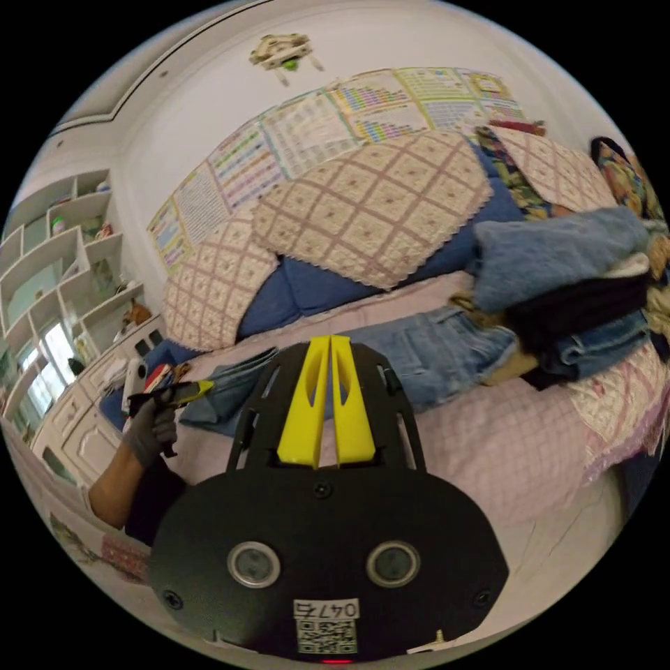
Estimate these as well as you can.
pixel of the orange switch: not in frame
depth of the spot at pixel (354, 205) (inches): 26
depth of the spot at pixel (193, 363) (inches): 40
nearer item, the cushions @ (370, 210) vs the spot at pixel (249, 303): cushions @ (370, 210)
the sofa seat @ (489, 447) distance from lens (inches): 7
